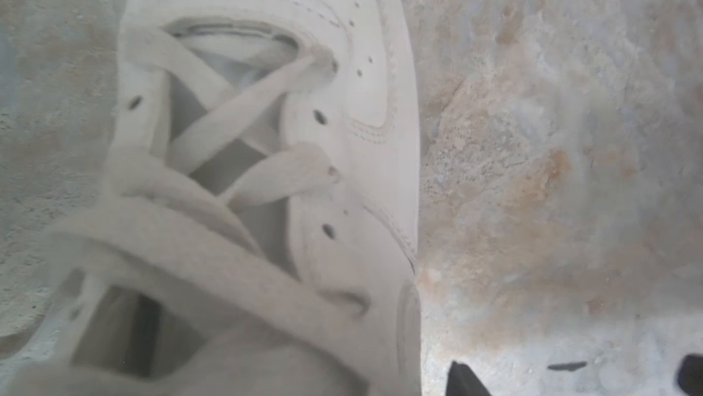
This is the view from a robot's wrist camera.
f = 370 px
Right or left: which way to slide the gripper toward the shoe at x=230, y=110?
Left

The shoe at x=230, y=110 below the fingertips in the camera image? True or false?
False

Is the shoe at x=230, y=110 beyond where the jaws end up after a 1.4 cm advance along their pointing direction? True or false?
True

